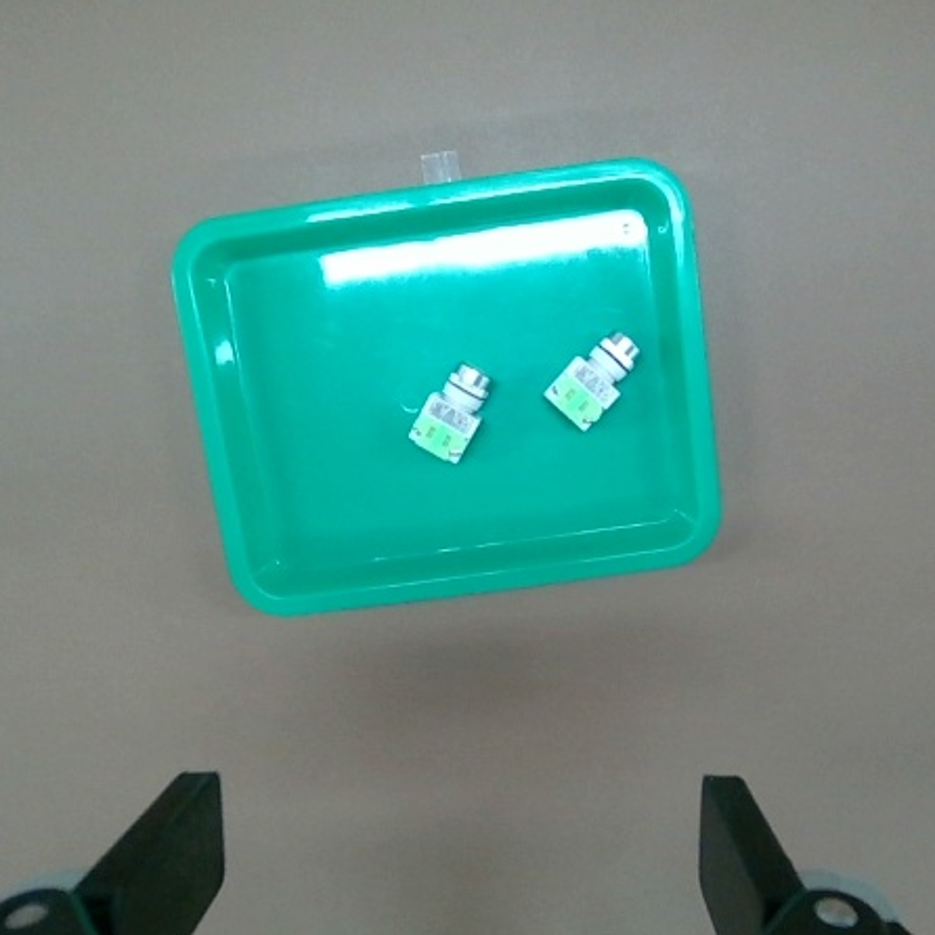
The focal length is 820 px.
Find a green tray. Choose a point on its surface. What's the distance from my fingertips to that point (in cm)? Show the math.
Where the fingertips would meet: pixel (465, 794), depth ≈ 16.4 cm
Green tray: pixel (325, 311), depth ≈ 54.3 cm
Forward = object depth − fingertip depth = 54.3 − 16.4 = 37.9 cm
Right of the fingertips ≈ -11.7 cm
Down from the fingertips ≈ -18.0 cm
Distance = √(forward² + right² + down²) = √(37.9² + (-11.7)² + (-18.0)²) = 43.6 cm
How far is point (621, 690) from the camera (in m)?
0.589
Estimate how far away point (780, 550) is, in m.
0.571
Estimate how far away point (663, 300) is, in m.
0.533
